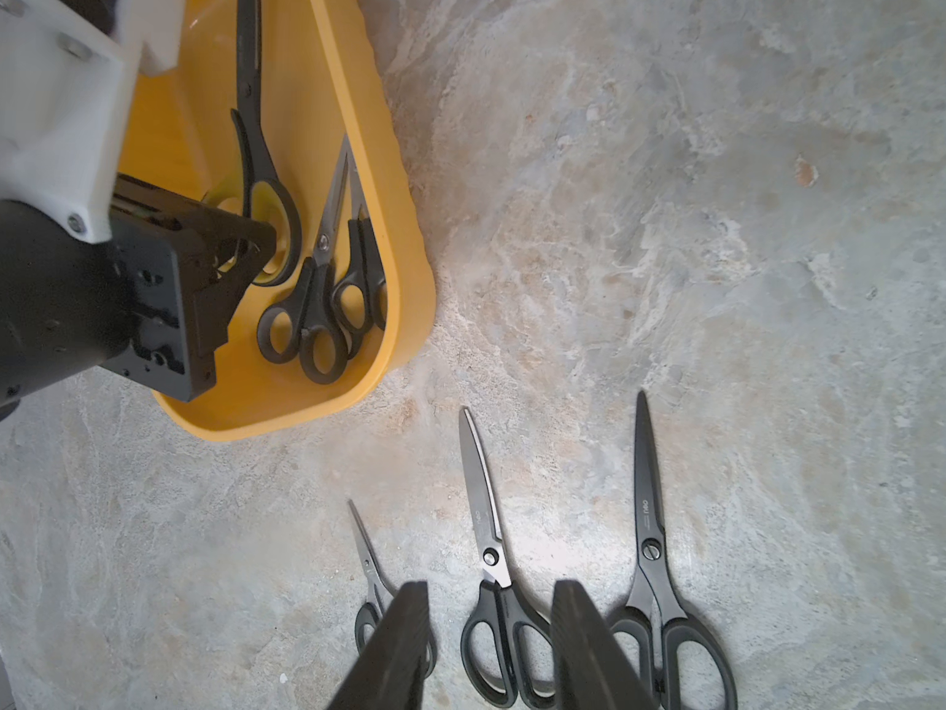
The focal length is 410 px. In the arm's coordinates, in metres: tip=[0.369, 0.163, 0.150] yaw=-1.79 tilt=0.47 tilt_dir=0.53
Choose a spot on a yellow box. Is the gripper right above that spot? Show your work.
Yellow box: pixel (182, 137)
Where the gripper would land: (575, 429)
Offset right in the image ~ -0.252 m
Offset up in the image ~ 0.161 m
Image right, in the arm's axes = (cos(yaw), sin(yaw)) = (cos(-1.79), sin(-1.79)) = (-0.217, -0.976)
Image up, in the arm's axes = (-sin(yaw), cos(yaw)) = (0.976, -0.217)
Move = offset right * image right + offset up * image up = -0.252 * (-0.217, -0.976) + 0.161 * (0.976, -0.217) = (0.212, 0.211) m
New position = tip + move = (0.369, 0.163) + (0.212, 0.211) = (0.581, 0.374) m
Distance to move = sqrt(0.212**2 + 0.211**2) = 0.299 m
Lined up (within 0.02 m)? 0.299 >= 0.02, so no
